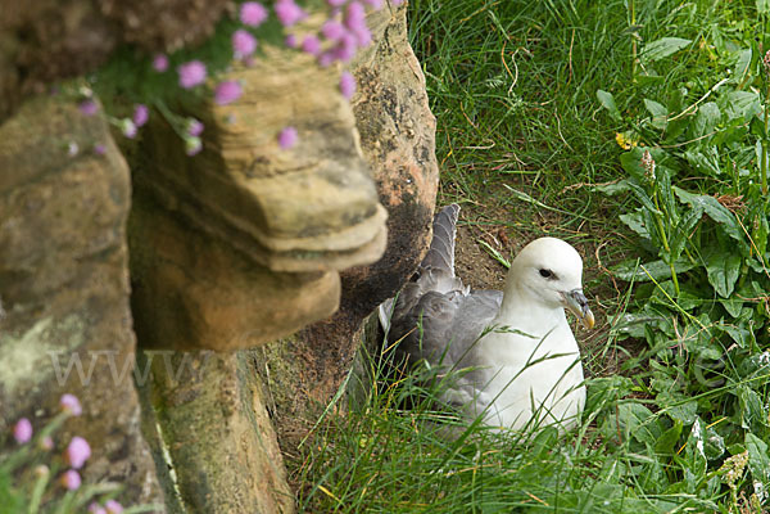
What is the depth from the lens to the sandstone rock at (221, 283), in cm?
334.7
